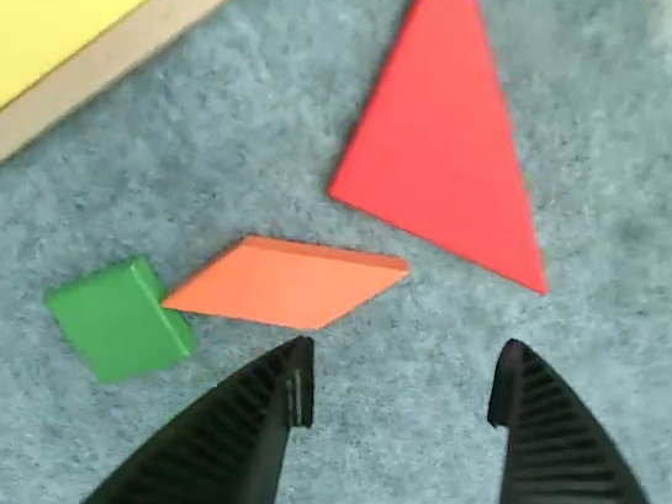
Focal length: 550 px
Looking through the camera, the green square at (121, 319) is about 7.0 inches away.
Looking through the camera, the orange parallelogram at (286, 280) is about 6.5 inches away.
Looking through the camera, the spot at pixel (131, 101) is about 6.0 inches away.
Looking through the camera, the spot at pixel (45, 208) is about 6.7 inches away.
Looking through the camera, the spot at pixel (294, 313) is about 6.8 inches away.
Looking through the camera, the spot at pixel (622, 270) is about 6.4 inches away.
